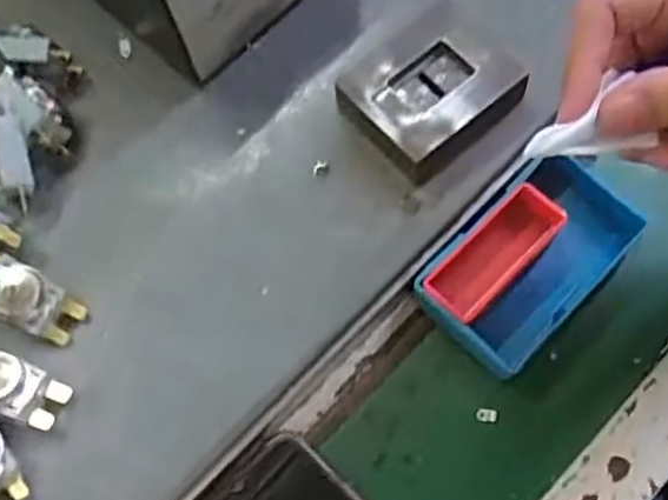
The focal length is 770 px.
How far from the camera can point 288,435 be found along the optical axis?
0.39 metres

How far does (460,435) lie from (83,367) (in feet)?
0.64

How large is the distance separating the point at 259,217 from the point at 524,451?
0.19 metres

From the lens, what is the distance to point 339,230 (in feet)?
1.36

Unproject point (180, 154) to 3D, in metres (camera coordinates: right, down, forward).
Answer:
(-0.083, -0.051, 0.434)

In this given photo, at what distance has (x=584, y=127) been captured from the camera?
0.27 meters

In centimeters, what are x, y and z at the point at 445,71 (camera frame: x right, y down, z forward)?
(6.0, -9.4, 41.5)

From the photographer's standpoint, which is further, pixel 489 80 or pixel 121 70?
pixel 121 70

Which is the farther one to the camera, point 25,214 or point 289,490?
point 289,490

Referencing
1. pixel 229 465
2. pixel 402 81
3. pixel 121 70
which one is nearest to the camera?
pixel 229 465

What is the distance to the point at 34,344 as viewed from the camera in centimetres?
38.8

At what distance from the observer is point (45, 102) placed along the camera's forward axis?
417mm

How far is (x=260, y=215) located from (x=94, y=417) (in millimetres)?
133

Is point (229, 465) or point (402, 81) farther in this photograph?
point (402, 81)

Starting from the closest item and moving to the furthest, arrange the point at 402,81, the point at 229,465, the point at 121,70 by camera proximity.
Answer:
the point at 229,465
the point at 402,81
the point at 121,70

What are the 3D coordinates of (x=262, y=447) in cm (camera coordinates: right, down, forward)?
(-3.5, 9.9, 38.0)

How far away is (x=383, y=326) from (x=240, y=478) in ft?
0.36

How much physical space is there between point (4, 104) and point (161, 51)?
0.09 metres

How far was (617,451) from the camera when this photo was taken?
1.257 feet

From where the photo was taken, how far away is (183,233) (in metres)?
0.42

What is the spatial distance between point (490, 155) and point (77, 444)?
0.26 meters

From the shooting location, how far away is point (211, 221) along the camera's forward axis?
42.0 centimetres

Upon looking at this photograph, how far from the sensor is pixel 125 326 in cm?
39.8
